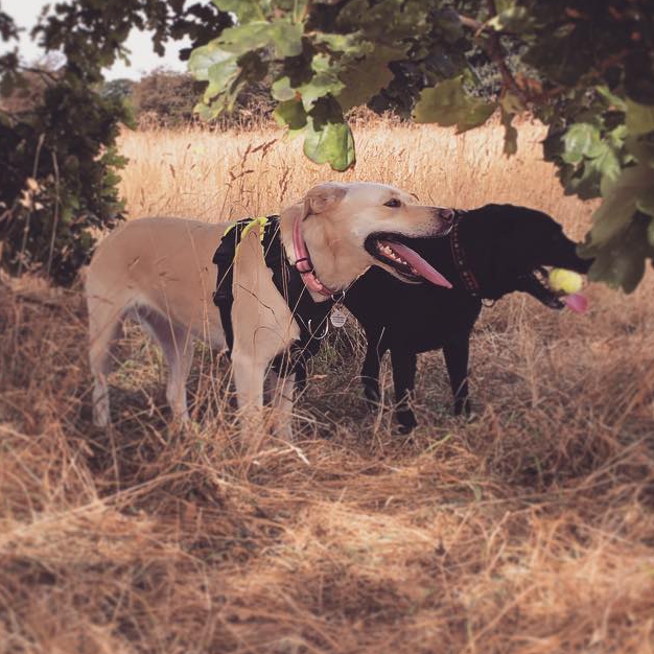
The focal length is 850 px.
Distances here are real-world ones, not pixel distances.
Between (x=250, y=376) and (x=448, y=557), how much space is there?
1166 mm

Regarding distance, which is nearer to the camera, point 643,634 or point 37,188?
point 643,634

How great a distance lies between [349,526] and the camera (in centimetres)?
293

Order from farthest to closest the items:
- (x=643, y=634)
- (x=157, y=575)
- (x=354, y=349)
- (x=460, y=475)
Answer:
(x=354, y=349) > (x=460, y=475) > (x=157, y=575) > (x=643, y=634)

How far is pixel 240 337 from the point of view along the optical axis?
359cm

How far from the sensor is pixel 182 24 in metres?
3.45

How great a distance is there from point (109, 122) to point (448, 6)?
5.17 ft

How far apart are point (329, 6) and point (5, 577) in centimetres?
187

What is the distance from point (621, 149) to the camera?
3.24 meters

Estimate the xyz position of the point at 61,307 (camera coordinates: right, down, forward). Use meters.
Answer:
(-1.22, -0.09, 3.83)

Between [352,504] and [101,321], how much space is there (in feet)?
4.97

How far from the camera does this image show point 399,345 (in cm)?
393

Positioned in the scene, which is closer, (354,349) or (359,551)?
(359,551)

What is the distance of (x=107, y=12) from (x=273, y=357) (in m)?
1.58

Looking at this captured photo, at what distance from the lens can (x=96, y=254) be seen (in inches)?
153

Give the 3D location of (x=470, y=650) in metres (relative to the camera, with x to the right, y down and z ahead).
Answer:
(0.36, 0.82, 2.23)

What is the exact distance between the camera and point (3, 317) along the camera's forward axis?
3.36 m

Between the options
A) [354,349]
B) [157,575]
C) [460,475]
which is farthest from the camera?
[354,349]

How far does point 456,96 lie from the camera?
2809 mm

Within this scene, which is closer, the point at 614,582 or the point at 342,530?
the point at 614,582

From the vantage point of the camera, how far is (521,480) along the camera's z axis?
3272mm

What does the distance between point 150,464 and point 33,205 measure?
4.19ft

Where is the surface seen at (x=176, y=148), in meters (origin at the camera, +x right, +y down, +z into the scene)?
(-1.42, -1.67, 7.83)
